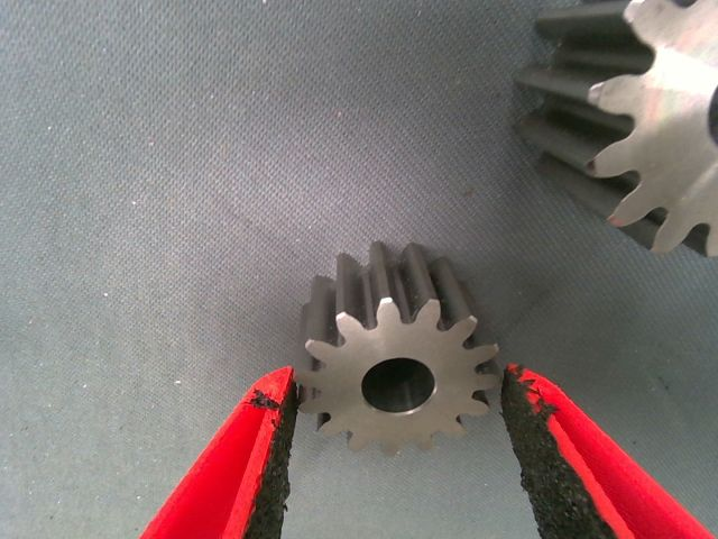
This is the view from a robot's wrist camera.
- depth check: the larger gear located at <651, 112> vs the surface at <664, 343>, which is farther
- the surface at <664, 343>
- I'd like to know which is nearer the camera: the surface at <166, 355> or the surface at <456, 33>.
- the surface at <456, 33>
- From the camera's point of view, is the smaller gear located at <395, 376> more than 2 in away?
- yes
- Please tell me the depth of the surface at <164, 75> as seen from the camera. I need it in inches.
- 3.2 in
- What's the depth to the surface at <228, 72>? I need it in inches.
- 3.2 in
